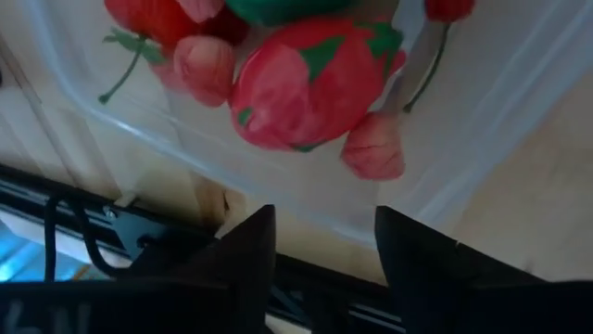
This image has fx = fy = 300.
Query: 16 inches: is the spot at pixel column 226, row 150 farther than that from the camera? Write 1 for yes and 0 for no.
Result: 0
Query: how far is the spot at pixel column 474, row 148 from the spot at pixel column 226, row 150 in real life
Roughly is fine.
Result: about 6 inches
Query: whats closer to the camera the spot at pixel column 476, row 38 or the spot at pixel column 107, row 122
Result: the spot at pixel column 476, row 38
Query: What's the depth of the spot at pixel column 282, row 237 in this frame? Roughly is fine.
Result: about 9 inches
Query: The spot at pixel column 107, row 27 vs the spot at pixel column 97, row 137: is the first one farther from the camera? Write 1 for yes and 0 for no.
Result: 0
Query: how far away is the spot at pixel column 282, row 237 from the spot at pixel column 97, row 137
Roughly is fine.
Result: about 7 inches
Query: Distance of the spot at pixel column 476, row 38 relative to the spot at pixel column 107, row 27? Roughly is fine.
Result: about 8 inches
